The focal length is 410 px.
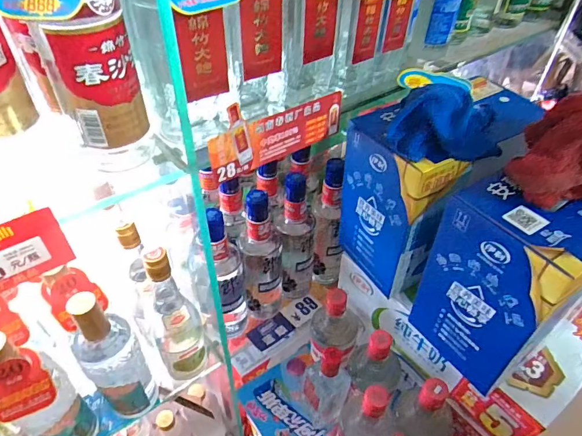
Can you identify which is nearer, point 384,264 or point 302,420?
point 384,264

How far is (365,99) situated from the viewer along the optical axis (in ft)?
1.755

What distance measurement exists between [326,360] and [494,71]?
7.819 feet

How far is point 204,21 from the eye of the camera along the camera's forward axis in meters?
0.354

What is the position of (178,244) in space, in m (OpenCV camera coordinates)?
(-0.200, 0.047, 0.739)

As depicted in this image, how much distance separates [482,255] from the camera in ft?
1.321

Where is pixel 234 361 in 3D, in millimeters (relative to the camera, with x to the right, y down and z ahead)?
(-100, 258, 733)

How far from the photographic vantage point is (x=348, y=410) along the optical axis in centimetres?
55.5

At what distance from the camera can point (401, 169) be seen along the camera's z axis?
45.8 centimetres

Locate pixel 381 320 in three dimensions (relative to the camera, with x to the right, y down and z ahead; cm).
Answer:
(14.2, 16.2, 64.3)

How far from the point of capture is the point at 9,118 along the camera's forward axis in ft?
1.261

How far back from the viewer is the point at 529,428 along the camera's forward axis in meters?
0.479

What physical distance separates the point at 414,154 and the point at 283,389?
1.531 ft

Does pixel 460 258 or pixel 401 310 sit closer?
pixel 460 258

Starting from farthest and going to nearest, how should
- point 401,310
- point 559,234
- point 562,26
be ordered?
1. point 562,26
2. point 401,310
3. point 559,234

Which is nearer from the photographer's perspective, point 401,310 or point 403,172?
point 403,172

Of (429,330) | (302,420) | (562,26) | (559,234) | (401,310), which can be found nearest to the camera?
(559,234)

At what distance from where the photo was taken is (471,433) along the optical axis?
56.9 centimetres

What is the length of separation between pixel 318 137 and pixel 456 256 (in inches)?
8.19

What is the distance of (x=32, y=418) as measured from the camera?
489mm

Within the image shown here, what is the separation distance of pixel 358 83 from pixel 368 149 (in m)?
0.092

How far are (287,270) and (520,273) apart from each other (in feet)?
1.307

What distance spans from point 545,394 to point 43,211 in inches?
22.54
